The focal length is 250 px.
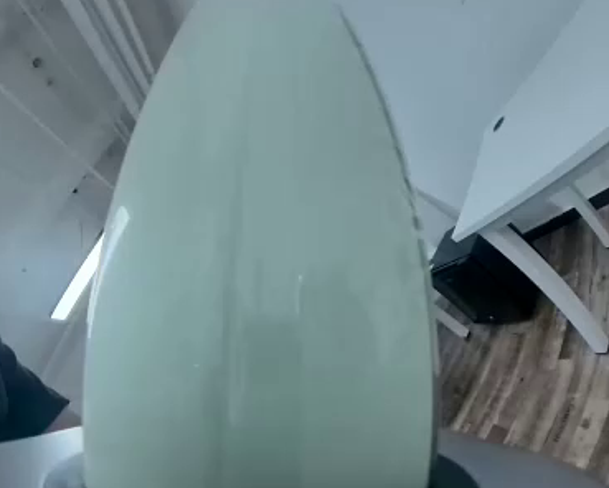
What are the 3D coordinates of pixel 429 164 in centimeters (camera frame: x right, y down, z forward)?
(73.8, -47.5, 143.1)

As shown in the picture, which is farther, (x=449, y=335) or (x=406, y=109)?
(x=449, y=335)

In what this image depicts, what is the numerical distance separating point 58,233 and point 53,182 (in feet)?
1.89

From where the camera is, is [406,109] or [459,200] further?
[459,200]

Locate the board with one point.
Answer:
(261, 294)

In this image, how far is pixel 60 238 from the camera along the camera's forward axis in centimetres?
192.1

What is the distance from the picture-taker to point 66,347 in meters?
2.17

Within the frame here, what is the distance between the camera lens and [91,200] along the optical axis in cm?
214.0

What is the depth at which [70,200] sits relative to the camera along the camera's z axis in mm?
1911

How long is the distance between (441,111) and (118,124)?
2.50 m

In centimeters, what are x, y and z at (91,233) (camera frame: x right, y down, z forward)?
(-242.5, -20.9, 225.8)

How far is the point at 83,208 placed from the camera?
207.4 centimetres

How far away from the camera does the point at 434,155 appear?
4.462ft

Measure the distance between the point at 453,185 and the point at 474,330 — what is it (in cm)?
86.5

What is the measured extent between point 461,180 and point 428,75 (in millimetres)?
623

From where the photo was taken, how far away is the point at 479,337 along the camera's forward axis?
4.201 ft

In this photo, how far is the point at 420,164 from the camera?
4.831 ft
